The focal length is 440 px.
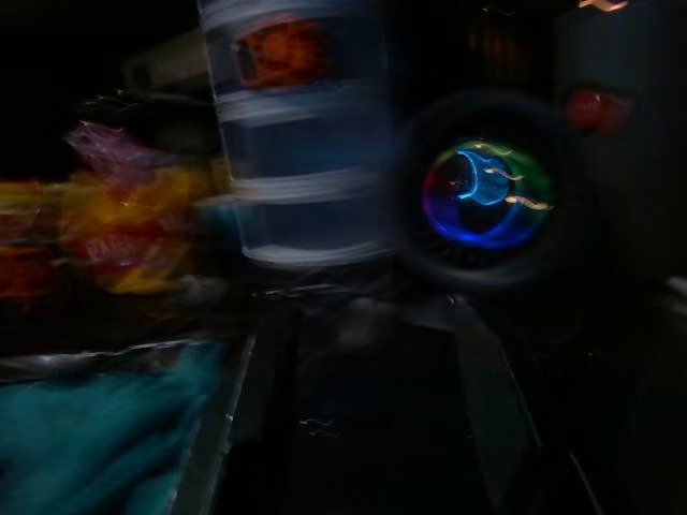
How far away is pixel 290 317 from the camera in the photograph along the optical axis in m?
0.10

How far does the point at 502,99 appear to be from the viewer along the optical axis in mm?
340

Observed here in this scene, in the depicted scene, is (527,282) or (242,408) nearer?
(242,408)

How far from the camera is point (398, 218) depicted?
37.7cm

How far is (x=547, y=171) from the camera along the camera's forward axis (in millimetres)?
325

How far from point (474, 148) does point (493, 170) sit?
0.081ft

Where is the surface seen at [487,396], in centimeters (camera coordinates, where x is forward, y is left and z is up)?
(8.2, -2.7, -2.8)

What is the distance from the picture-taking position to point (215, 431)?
0.07 meters

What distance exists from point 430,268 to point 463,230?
0.04 metres

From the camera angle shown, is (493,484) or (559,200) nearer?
(493,484)

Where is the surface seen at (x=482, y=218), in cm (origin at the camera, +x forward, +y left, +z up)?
(34.2, -10.8, 2.4)

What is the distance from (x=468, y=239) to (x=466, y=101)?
0.11 metres

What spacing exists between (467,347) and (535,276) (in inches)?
9.44

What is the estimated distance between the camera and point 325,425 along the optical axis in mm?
248

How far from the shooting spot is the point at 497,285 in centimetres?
32.3

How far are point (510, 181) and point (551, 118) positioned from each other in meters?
0.05

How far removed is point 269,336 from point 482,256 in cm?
27.5

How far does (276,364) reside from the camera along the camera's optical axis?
0.265ft

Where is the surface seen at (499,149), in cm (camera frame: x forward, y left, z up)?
(34.5, -12.2, 7.9)

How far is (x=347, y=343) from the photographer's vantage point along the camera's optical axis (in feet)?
1.20

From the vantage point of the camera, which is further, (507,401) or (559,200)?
(559,200)
